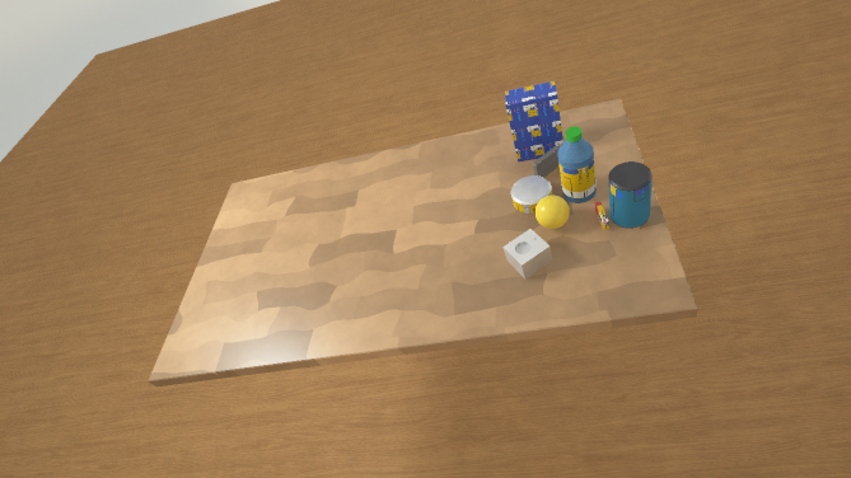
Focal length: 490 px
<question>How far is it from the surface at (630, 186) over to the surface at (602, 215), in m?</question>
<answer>0.10</answer>
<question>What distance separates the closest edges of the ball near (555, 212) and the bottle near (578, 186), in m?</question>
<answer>0.03</answer>
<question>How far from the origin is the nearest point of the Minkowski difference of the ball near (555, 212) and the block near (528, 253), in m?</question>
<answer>0.03</answer>
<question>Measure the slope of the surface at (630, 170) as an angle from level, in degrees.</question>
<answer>0</answer>
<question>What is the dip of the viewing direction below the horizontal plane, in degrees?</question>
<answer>46</answer>
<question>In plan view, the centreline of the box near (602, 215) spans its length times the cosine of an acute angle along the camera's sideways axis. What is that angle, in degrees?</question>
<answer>87</answer>
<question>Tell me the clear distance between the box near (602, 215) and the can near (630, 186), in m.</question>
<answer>0.01</answer>
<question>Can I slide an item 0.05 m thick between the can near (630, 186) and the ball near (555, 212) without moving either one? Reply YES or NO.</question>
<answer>YES</answer>
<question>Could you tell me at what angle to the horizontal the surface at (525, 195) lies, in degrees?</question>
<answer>1</answer>
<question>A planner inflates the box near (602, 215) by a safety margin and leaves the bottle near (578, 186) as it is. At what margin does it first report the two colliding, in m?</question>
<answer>0.03</answer>
